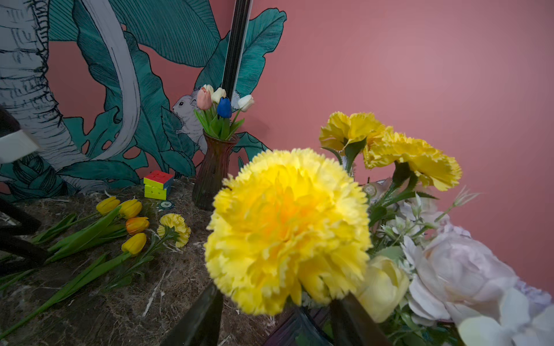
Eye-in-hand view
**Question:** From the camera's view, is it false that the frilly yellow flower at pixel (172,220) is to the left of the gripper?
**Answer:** No

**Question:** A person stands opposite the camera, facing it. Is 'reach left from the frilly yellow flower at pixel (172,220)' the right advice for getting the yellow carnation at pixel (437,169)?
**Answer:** Yes

